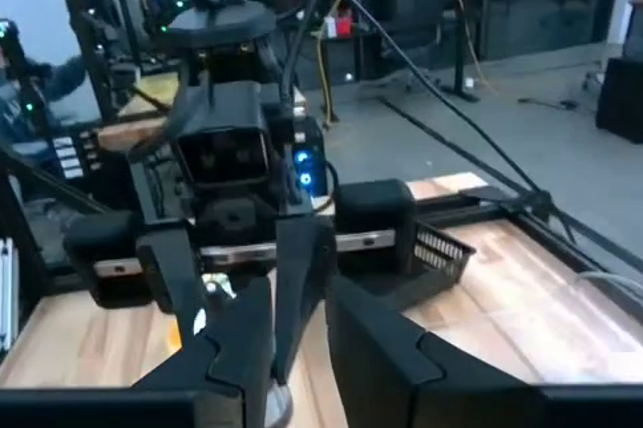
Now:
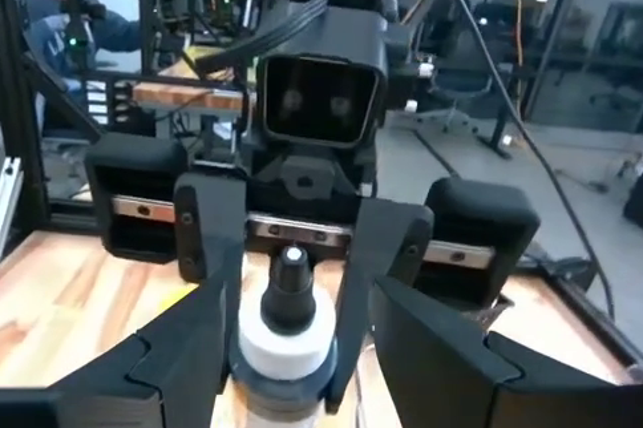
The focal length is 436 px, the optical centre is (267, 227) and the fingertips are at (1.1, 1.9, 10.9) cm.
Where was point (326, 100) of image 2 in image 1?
[232, 153]
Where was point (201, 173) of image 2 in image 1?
[153, 232]
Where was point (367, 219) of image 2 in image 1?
[282, 237]
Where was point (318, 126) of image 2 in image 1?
[232, 172]
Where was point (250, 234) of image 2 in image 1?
[207, 265]
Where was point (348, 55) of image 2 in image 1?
[234, 122]
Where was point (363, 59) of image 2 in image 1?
[245, 122]
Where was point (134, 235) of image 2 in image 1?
[118, 289]
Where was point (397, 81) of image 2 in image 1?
[280, 124]
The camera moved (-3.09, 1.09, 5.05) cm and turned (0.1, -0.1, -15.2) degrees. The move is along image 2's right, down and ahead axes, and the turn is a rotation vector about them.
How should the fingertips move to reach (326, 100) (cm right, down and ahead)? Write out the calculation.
Same point in image 1: (232, 153)
Lens distortion: small
Without the rotation = (232, 153) rotated by (-0.1, 0.1, 15.2) degrees = (253, 147)
Parallax in x = 253 − 326 = -73 px
Pixels from centre = 253 − 267 = -14 px
Depth = (focal length × move right − pixels from centre × move ahead) / parallax = (436 × (-3.09) − (-14) × 5.05) / (-73) = (-1347.24 − (-70.7)) / (-73) = -1276.54 / (-73) = 17.5 cm
Right of the camera = (x − centre x) × depth / focal length = (326 − 267) × 17.5 / 436 = 2.4 cm
Down from the camera = (y − centre y) × depth / focal length = (100 − 227) × 17.5 / 436 = -5.1 cm
From the fingertips = (right, down, depth) − fingertips = (2.4, -5.1, 17.5) − (1.1, 1.9, 10.9) = (1.3, -7.0, 6.6) cm
Is that point where the fingertips would close? no
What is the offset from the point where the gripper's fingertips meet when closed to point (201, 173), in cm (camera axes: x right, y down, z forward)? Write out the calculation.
Same point in image 1: (153, 232)
Lens distortion: small
Without the rotation = (153, 232) rotated by (-0.1, 0.1, 15.2) degrees = (156, 203)
Parallax in x = 156 − 201 = -45 px
Pixels from centre = 156 − 267 = -111 px
Depth = (focal length × move right − pixels from centre × move ahead) / parallax = (436 × (-3.09) − (-111) × 5.05) / (-45) = (-1347.24 − (-560.55)) / (-45) = -786.69 / (-45) = 17.5 cm
Right of the camera = (x − centre x) × depth / focal length = (201 − 267) × 17.5 / 436 = -2.6 cm
Down from the camera = (y − centre y) × depth / focal length = (173 − 227) × 17.5 / 436 = -2.2 cm
From the fingertips = (right, down, depth) − fingertips = (-2.6, -2.2, 17.5) − (1.1, 1.9, 10.9) = (-3.7, -4.1, 6.6) cm
Is that point where the fingertips would close? no
